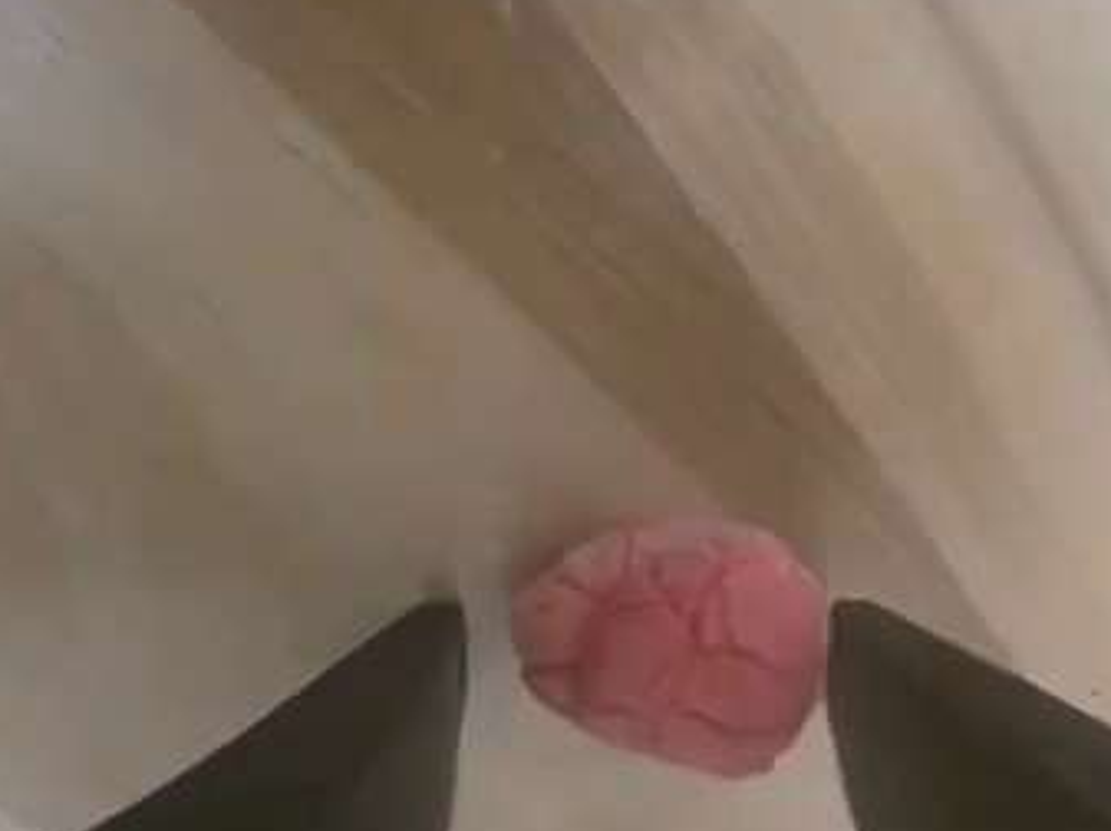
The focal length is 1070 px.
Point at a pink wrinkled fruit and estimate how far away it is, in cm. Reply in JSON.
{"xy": [670, 644], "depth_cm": 9.5}
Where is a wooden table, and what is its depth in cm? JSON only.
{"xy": [4, 347], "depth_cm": 9.1}
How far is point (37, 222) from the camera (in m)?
0.088
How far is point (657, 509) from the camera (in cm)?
10.5
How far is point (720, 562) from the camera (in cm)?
9.7
